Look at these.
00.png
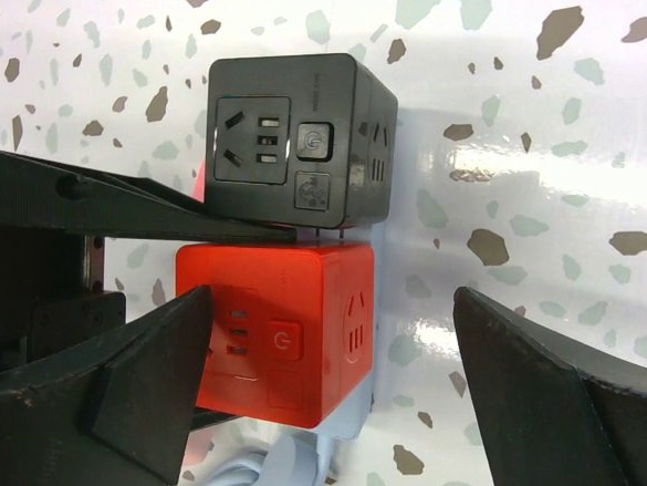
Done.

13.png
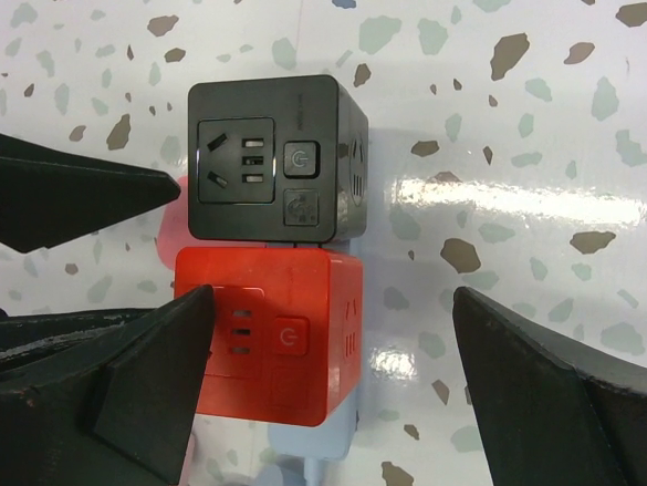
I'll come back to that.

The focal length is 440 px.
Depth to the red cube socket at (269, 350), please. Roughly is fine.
148 mm
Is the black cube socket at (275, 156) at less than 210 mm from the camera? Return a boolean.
true
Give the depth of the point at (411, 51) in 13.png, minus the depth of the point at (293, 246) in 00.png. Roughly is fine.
80 mm
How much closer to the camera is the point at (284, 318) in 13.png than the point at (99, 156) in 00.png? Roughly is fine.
158 mm
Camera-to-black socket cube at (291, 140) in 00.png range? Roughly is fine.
152 mm
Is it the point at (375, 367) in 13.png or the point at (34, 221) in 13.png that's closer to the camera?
the point at (34, 221) in 13.png
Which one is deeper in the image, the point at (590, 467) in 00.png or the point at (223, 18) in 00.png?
the point at (223, 18) in 00.png
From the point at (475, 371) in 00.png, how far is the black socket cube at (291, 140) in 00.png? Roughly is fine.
96 mm
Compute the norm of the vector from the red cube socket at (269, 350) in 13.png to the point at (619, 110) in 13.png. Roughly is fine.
194 mm
